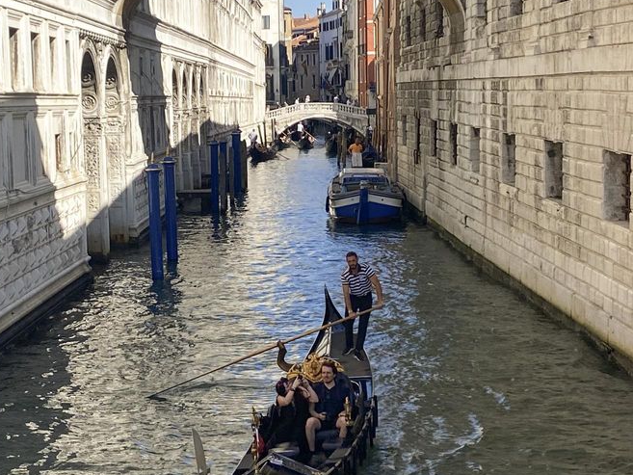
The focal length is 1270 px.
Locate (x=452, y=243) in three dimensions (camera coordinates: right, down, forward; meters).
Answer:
(2.72, 0.12, 25.46)

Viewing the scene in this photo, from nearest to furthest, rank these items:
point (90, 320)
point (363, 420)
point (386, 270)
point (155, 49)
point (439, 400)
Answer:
1. point (363, 420)
2. point (439, 400)
3. point (90, 320)
4. point (386, 270)
5. point (155, 49)

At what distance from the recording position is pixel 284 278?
2155 centimetres

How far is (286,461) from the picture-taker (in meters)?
9.47

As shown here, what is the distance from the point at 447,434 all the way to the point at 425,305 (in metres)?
6.82

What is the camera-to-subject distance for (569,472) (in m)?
10.5

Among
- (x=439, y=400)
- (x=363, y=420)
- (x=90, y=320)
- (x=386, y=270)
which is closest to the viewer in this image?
(x=363, y=420)

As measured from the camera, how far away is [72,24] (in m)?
20.2

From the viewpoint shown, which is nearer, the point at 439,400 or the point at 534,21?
the point at 439,400

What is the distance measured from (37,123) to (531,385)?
8.12m

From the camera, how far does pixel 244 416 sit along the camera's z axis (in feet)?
41.5

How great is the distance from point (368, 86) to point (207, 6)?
24442 millimetres

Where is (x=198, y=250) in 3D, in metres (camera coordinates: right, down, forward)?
(-2.38, 0.25, 25.70)

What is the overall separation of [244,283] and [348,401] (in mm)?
10606

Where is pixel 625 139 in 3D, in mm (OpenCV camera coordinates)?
(3382, -1073, 13930)

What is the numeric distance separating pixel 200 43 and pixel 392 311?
83.7 feet

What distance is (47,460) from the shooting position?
1107 centimetres

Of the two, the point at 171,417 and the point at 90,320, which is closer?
the point at 171,417

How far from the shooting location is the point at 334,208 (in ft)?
96.1

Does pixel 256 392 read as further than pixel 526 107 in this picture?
No

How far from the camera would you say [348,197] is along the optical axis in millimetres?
29139

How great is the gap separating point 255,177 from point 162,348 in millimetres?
33586

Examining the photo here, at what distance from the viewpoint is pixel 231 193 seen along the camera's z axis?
120 feet
